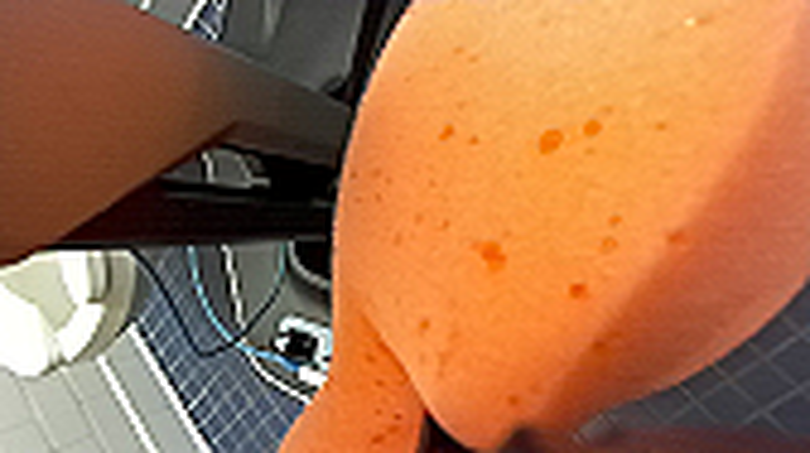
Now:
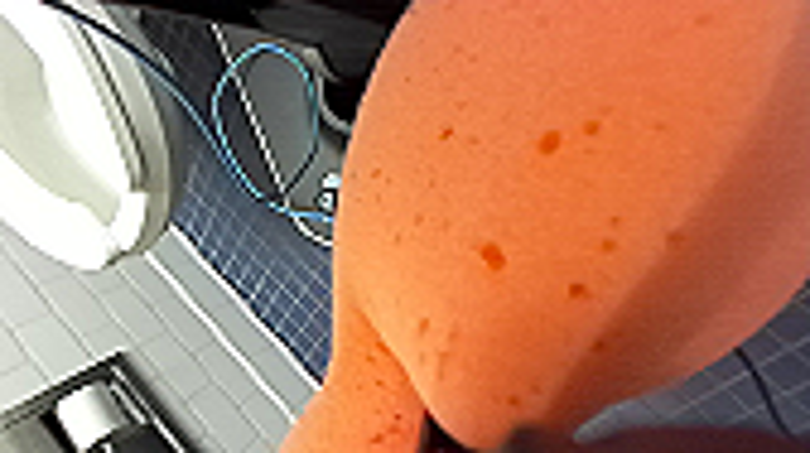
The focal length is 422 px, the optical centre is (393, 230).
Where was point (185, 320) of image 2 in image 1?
[114, 423]
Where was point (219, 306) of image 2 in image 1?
[156, 409]
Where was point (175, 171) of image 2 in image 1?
[140, 288]
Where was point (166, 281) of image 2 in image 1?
[104, 376]
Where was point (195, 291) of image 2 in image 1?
[133, 390]
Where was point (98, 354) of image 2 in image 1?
out of view
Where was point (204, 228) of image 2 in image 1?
[159, 323]
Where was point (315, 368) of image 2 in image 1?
out of view
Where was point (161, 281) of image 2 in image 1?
[99, 375]
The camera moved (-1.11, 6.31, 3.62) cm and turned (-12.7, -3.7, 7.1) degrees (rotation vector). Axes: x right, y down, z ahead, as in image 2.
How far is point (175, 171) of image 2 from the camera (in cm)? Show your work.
In image 1: (140, 288)
Lens distortion: small
With the camera's turn undone = (140, 288) rotated by (12.7, 3.7, -7.1) degrees = (182, 222)
Shift in y = 222 − 171 = 51 px
Pixels from centre = 222 − 230 = -8 px
Depth = (focal length × move down − pixels from centre × move ahead) / shift = (422 × 6.31 − (-8) × 3.62) / 51 = (2662.82 − (-28.96)) / 51 = 2691.78 / 51 = 52.8 cm
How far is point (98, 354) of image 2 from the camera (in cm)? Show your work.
In image 1: out of view, so can't triangulate
Estimated depth ≈ 86.7 cm
